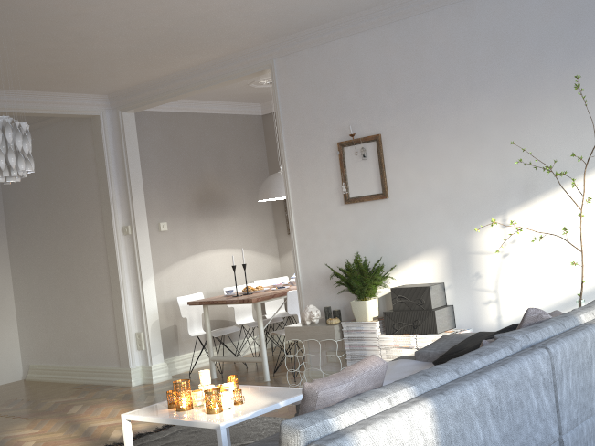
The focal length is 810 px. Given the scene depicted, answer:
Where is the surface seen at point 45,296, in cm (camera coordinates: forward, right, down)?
(866, -269, 78)

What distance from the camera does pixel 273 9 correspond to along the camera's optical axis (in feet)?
17.8

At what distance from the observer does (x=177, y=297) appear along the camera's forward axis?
787 centimetres

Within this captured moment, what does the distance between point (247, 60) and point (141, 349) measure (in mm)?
3015

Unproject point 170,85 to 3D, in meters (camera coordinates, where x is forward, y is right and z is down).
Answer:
(7.23, -1.13, -1.23)

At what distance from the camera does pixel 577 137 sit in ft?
16.1

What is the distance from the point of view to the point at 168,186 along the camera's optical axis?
8.33m

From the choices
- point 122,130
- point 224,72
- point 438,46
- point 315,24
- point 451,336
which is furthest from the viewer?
point 122,130

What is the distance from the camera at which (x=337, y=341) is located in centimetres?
625

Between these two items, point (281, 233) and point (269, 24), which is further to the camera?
point (281, 233)

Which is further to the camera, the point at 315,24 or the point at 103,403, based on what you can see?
the point at 103,403

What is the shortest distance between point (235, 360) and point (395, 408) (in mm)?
4890

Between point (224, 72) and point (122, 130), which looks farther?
point (122, 130)

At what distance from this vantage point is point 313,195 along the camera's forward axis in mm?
6296

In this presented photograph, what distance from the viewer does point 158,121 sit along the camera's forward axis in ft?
27.3

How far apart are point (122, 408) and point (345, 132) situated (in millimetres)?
2916

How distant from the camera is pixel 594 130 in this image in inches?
178

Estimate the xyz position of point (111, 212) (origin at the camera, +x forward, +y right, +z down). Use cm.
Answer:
(778, -178, -10)

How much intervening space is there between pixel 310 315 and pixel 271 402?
2.20m

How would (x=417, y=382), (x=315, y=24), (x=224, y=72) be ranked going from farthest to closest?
(x=224, y=72)
(x=315, y=24)
(x=417, y=382)

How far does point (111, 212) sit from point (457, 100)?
12.4 ft

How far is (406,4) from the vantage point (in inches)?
219

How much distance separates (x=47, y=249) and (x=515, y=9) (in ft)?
18.1
